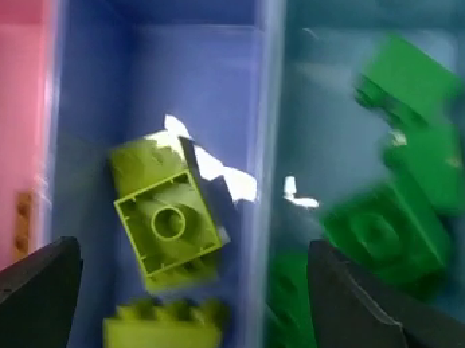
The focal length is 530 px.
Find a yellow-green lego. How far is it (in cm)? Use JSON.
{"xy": [153, 336], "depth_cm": 21.0}
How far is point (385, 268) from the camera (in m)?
0.186
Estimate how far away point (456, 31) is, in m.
0.210
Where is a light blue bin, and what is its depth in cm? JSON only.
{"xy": [458, 6], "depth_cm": 18.7}
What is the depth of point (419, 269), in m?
0.180
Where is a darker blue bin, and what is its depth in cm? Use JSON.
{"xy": [163, 36], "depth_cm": 24.2}
